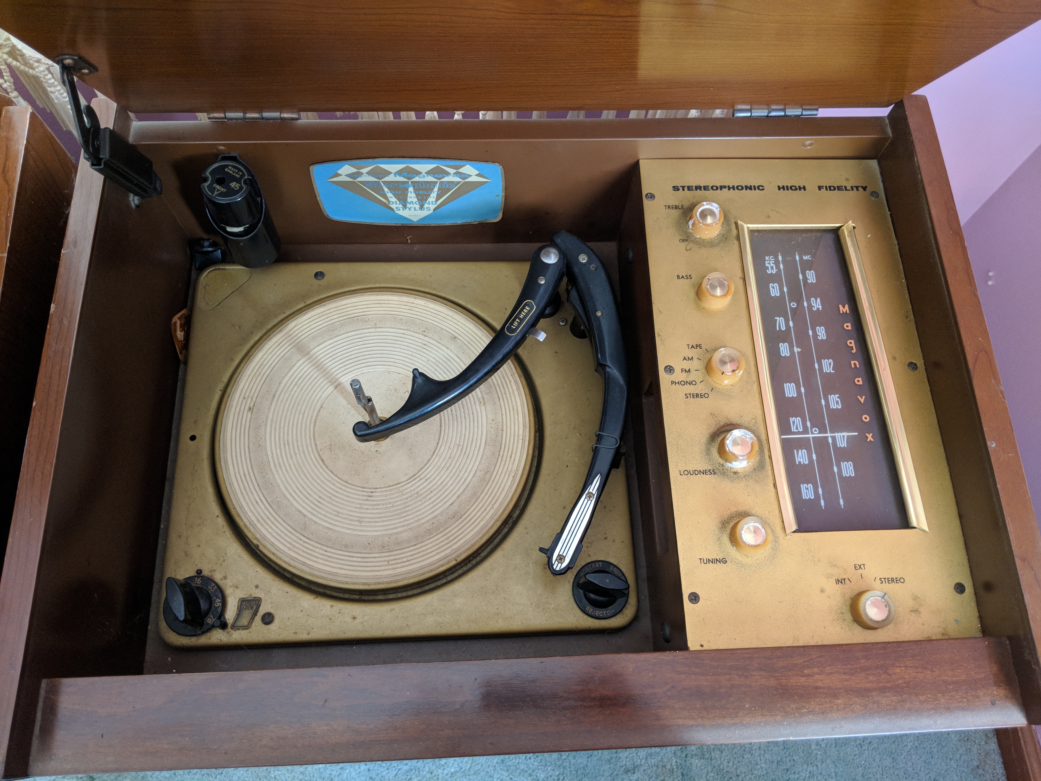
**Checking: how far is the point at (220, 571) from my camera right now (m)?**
About 0.626 meters

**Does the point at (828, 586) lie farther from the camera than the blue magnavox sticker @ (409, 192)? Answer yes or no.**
No

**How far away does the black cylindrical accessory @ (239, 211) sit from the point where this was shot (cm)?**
About 64.6 centimeters

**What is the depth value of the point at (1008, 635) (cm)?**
About 53.4 centimeters

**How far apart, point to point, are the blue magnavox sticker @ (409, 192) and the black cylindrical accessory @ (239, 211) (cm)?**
About 13.2 centimeters

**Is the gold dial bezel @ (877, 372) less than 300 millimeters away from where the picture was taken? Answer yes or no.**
No

